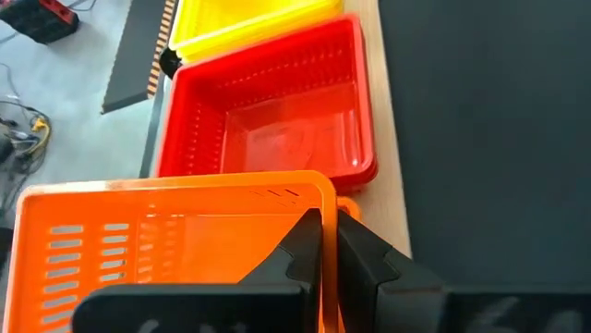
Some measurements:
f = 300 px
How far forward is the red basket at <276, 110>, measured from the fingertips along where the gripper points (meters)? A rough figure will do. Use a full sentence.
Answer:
Moving straight along its axis, the tool tip reaches the level of the red basket at <276, 110> after 0.17 meters.
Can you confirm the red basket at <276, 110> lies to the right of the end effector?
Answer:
nope
